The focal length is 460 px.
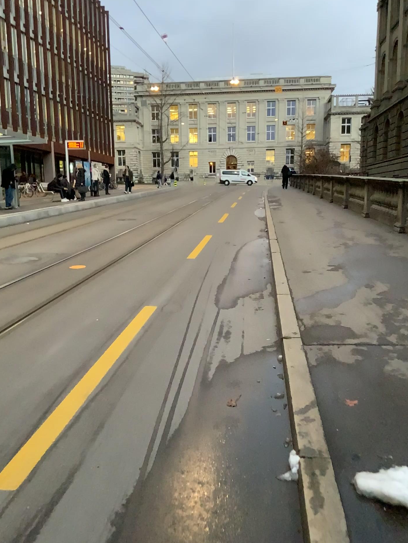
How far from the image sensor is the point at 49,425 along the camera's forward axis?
276 cm

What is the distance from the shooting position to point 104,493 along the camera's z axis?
2.18 metres

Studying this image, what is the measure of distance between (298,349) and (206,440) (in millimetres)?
1347

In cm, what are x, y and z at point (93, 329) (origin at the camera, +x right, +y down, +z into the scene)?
(-106, 56, 446)

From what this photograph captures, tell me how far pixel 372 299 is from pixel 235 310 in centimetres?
141

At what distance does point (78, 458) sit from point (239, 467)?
2.77ft

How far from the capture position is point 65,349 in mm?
3979

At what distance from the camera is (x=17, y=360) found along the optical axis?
3788mm

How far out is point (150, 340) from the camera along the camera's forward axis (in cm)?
412

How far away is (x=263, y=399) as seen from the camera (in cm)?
303

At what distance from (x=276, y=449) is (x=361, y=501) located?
0.58 metres

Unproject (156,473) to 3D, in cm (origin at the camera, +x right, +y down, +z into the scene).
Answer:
(-23, 101, 232)

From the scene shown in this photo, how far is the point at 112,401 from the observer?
3.05 metres

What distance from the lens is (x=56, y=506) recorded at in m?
2.10

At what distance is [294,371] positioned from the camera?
10.9ft

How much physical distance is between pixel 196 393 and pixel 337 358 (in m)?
1.09

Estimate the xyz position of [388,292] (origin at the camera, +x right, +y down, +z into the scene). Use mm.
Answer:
(1956, 229, 4952)

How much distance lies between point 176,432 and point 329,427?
0.85 m
